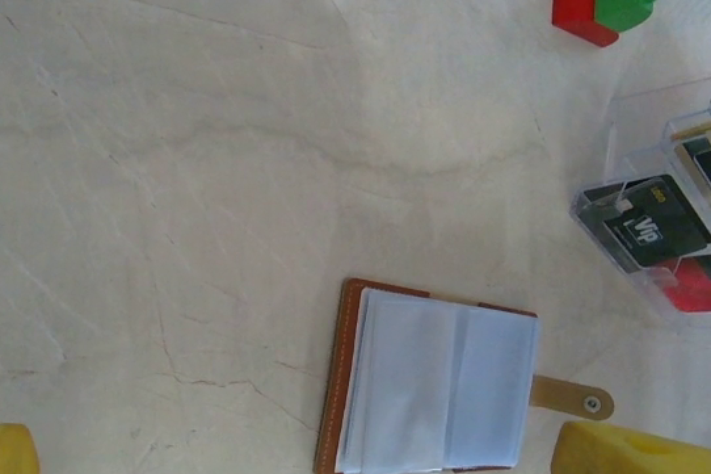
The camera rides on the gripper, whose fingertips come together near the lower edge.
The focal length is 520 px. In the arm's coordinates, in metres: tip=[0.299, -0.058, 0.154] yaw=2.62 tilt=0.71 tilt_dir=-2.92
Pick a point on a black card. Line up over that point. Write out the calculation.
Black card: pixel (651, 218)
Spot straight below the gripper: (111, 346)
Offset right in the picture ≈ 0.354 m
Offset up in the picture ≈ 0.060 m
Picture right, in the arm's axes = (cos(yaw), sin(yaw)) = (cos(2.62), sin(2.62)) = (-0.867, 0.498)
Picture up, in the arm's axes = (-sin(yaw), cos(yaw)) = (-0.498, -0.867)
Move = offset right * picture right + offset up * picture up = 0.354 * (-0.867, 0.498) + 0.060 * (-0.498, -0.867) = (-0.337, 0.124) m
Target = tip + move = (0.299, -0.058) + (-0.337, 0.124) = (-0.038, 0.066) m
Distance to move = sqrt((-0.337)^2 + 0.124^2) = 0.359 m
Lined up to begin with (within 0.02 m)? 0.359 >= 0.02, so no
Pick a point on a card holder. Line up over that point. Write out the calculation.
Card holder: pixel (434, 386)
Spot straight below the gripper: (111, 346)
Offset right in the picture ≈ 0.173 m
Offset up in the picture ≈ -0.039 m
Picture right, in the arm's axes = (cos(yaw), sin(yaw)) = (cos(2.62), sin(2.62)) = (-0.867, 0.498)
Picture up, in the arm's axes = (-sin(yaw), cos(yaw)) = (-0.498, -0.867)
Move = offset right * picture right + offset up * picture up = 0.173 * (-0.867, 0.498) + (-0.039) * (-0.498, -0.867) = (-0.131, 0.120) m
Target = tip + move = (0.299, -0.058) + (-0.131, 0.120) = (0.168, 0.062) m
Distance to move = sqrt((-0.131)^2 + 0.120^2) = 0.178 m
Lined up to begin with (within 0.02 m)? 0.178 >= 0.02, so no
